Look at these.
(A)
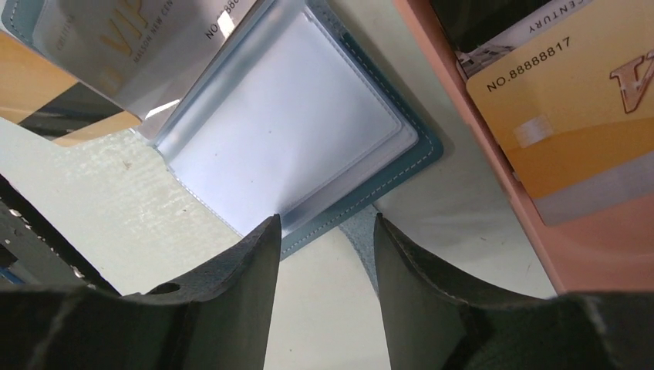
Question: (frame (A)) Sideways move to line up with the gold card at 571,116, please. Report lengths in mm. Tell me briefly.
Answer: Probably 80 millimeters right.

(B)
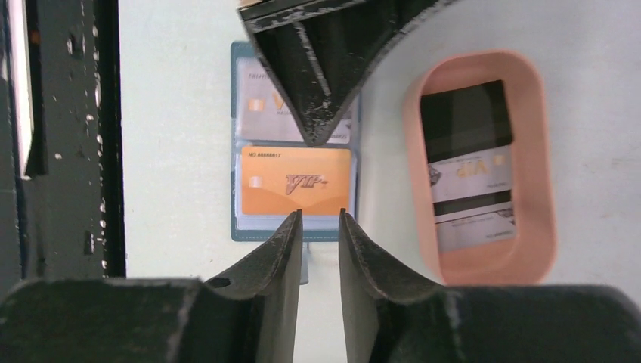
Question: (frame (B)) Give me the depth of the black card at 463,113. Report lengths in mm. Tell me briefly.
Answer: 268 millimeters, roughly.

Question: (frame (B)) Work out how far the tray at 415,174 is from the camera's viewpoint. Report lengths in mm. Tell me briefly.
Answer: 256 millimeters.

